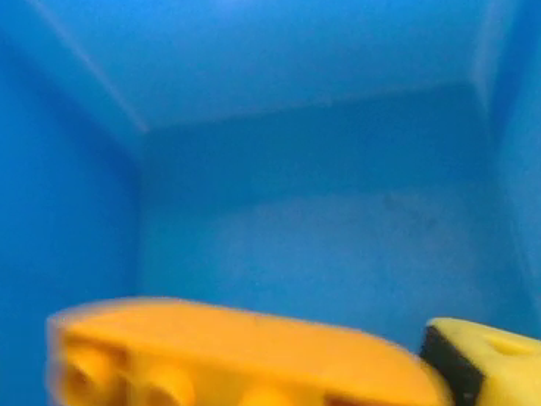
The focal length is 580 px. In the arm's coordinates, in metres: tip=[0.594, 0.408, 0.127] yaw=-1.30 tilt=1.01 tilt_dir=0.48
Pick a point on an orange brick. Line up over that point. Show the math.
Orange brick: pixel (241, 400)
Going straight down, the gripper lands at: (205, 345)
Gap right in the image: about 0.009 m
Gap up in the image: about -0.010 m
Image right, in the arm's axes = (cos(yaw), sin(yaw)) = (cos(-1.30), sin(-1.30)) = (0.267, -0.964)
Image up, in the arm's axes = (-sin(yaw), cos(yaw)) = (0.964, 0.267)
Move = gap right * image right + gap up * image up = 0.009 * (0.267, -0.964) + (-0.010) * (0.964, 0.267) = (-0.007, -0.011) m
Goal = tip + move = (0.594, 0.408) + (-0.007, -0.011) = (0.587, 0.397) m
Distance to move = sqrt((-0.007)^2 + (-0.011)^2) = 0.013 m
Lined up already (within 0.02 m)? 0.013 < 0.02, so yes
